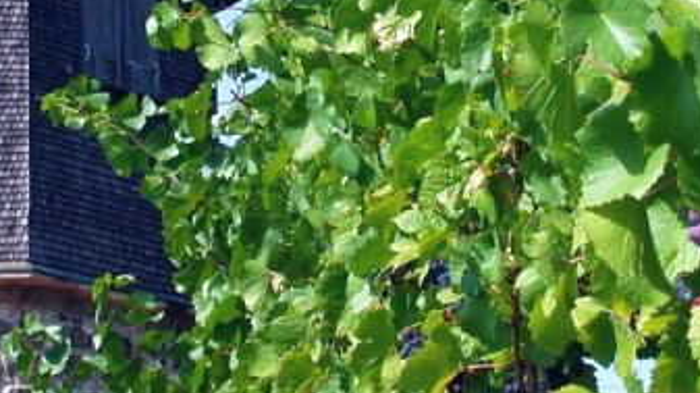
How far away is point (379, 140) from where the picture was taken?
22.3 ft

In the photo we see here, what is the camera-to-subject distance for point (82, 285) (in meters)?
14.8

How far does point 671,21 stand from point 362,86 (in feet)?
9.98

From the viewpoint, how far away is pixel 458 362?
18.6 feet

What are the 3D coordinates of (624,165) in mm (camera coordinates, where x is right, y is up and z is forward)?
(361, 41, 3600)

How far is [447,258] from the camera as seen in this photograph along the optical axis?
18.1ft

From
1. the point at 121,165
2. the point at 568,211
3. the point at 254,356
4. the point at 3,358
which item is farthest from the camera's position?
the point at 3,358

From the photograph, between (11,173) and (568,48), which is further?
(11,173)

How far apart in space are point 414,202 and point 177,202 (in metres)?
2.99

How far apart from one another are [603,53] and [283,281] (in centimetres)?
439

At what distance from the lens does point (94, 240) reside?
49.4ft

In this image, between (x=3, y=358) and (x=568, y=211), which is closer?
(x=568, y=211)

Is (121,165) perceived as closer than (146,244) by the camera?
Yes

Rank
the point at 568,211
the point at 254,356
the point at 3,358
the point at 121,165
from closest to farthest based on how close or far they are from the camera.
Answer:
the point at 568,211
the point at 254,356
the point at 121,165
the point at 3,358

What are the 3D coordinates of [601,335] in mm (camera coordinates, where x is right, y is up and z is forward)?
(432, -239, 4707)

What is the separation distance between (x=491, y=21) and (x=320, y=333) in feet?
6.22

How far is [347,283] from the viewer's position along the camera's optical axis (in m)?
6.77

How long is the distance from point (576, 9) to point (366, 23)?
314 centimetres

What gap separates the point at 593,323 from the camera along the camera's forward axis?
4676 mm

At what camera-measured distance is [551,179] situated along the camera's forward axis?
204 inches

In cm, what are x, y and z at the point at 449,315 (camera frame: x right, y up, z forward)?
(22, -26, 592)

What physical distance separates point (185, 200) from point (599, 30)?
5582mm

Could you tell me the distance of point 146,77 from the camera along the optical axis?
15.8 metres
